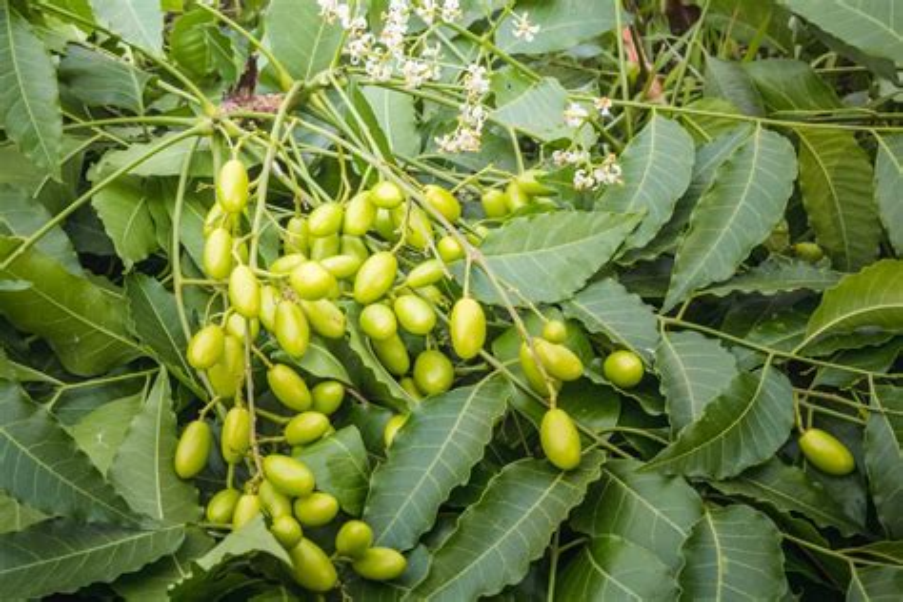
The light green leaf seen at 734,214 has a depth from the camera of 17.6 in.
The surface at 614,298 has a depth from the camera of 17.0 in.
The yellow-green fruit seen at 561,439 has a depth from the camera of 15.6 in.
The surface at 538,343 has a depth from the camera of 15.8 in.
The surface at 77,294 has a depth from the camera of 16.7 in.
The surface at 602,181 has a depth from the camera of 18.0 in.
